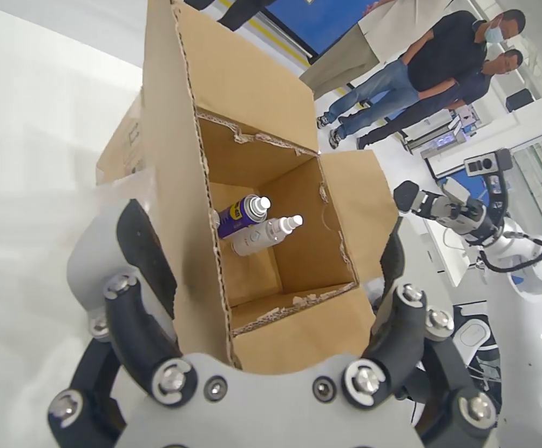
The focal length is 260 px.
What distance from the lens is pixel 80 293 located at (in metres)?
0.08

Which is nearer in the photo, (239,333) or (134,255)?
(134,255)

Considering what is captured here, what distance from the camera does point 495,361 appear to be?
1.67 m

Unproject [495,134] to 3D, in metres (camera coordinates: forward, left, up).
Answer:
(4.306, -3.999, 1.573)

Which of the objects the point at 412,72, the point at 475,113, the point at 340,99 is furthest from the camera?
the point at 475,113

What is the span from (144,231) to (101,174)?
0.867ft

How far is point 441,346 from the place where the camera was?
0.254 ft

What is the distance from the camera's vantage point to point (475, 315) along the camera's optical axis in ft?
5.46

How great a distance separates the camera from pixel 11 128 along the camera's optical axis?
0.28 m

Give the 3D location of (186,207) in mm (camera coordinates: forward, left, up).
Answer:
(138, 45, 9)

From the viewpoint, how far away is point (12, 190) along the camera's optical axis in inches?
10.38

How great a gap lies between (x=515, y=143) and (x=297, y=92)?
18.689 ft

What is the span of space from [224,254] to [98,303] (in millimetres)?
357

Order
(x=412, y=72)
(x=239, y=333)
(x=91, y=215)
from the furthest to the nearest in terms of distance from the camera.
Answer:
(x=412, y=72) > (x=91, y=215) > (x=239, y=333)

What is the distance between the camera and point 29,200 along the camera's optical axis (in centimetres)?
27.2

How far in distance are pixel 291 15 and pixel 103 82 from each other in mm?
2652

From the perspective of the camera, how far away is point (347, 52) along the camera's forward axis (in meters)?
1.65

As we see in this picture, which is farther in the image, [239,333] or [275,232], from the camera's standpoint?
[275,232]

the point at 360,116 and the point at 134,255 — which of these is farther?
the point at 360,116

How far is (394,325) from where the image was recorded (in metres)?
0.07

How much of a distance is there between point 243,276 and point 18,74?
0.42 m

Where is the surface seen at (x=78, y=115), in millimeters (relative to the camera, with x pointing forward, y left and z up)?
(335, 267, 149)

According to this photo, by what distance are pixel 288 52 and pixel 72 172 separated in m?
2.76
